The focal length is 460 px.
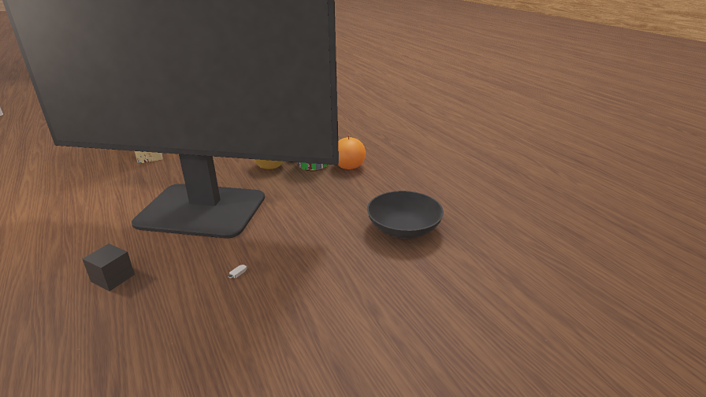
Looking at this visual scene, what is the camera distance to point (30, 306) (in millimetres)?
686

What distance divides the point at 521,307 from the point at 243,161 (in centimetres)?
72.3

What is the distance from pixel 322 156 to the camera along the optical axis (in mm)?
806

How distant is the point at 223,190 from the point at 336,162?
0.298 meters

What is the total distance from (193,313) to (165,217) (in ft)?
0.909

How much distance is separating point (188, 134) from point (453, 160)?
1.998 feet

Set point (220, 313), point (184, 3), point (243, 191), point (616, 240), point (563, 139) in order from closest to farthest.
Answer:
point (220, 313) → point (184, 3) → point (616, 240) → point (243, 191) → point (563, 139)

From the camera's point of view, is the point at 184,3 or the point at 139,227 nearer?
the point at 184,3

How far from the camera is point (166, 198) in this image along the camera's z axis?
94.4 cm

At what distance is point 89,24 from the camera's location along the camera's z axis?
29.86 inches

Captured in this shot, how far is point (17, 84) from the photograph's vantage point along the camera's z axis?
170.4cm

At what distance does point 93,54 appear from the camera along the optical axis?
0.785m

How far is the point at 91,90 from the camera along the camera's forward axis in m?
0.820

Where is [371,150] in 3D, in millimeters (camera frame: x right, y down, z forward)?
(47, -123, 1167)

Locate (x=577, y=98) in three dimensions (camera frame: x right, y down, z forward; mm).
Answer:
(735, -327, 1507)

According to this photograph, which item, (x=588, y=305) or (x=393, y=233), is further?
(x=393, y=233)

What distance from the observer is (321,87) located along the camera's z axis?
2.441 ft
